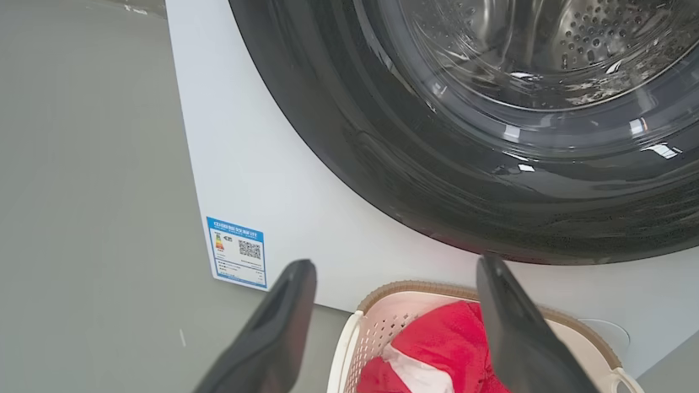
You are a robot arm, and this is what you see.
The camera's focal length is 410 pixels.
The washer at (250, 157) appears at a camera distance of 40.7 cm.
From the lens, the point at (164, 282) is about 53.7 cm away.
The point at (549, 278) and the washer at (250, 157) are 33.1 cm apart.
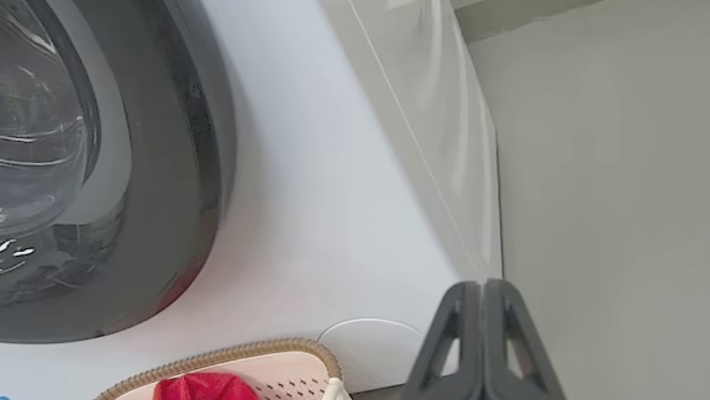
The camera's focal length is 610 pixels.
The point at (214, 317) appears at a camera distance of 56.0 cm.
From the lens, the point at (50, 127) is about 49.8 cm away.
The point at (214, 317) and the point at (152, 256) are 11.1 cm apart.
